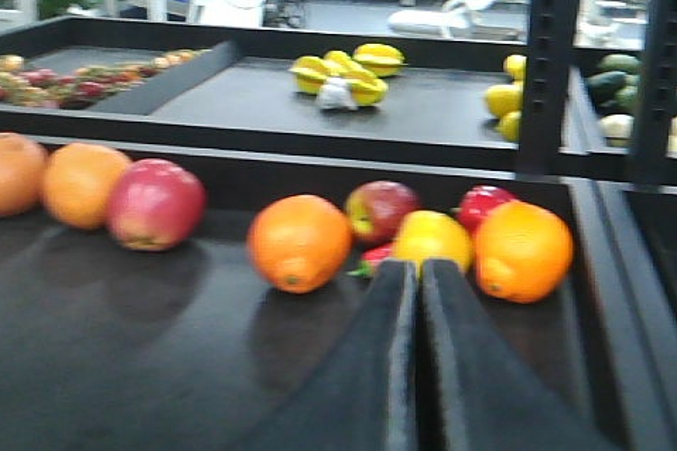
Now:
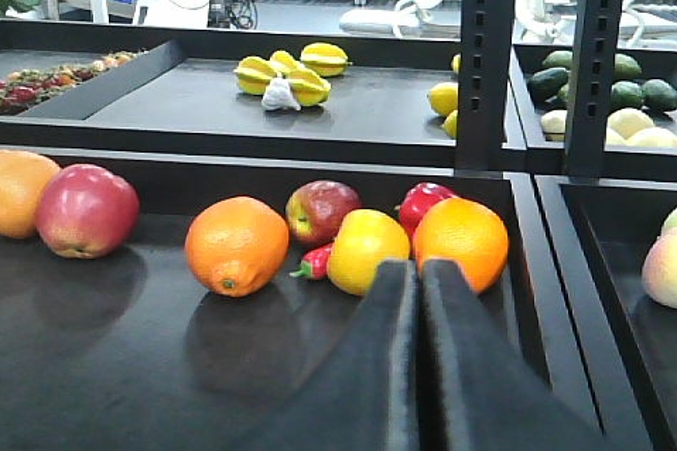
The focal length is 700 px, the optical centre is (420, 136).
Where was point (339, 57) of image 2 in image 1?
[394, 57]
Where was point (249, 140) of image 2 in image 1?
[308, 139]
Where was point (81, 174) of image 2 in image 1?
[150, 169]
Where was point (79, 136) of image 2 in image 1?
[145, 131]
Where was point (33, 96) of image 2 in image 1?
[99, 92]
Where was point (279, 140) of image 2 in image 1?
[337, 139]
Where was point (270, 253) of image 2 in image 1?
[332, 251]
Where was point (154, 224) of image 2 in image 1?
[218, 219]
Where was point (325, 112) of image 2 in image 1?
[381, 112]
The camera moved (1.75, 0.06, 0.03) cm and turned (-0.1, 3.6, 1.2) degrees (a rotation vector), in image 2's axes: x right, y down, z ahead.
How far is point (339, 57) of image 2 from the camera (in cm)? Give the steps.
Match in image 1: (394, 57)
Lens distortion: small
Corrected for the turn = (394, 57) rotated by (0.1, -3.6, -1.2) degrees = (348, 56)
Disparity in x = 348 - 339 = 9 px, too small to triangulate
Depth ≈ 146.3 cm
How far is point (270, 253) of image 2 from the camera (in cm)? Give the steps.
Match in image 1: (332, 251)
Lens distortion: small
Corrected for the turn = (332, 251) rotated by (0.1, -3.6, -1.2) degrees = (289, 253)
Disparity in x = 289 - 270 = 19 px
Pixels from centre = 289 - 420 = -131 px
Depth = (focal length * move right - pixels from centre * move ahead) / disparity = (700 * 1.75 - (-131) * 0.03) / 19 = (1225 - (-3.93)) / 19 = 1228.93 / 19 = 64.7 cm
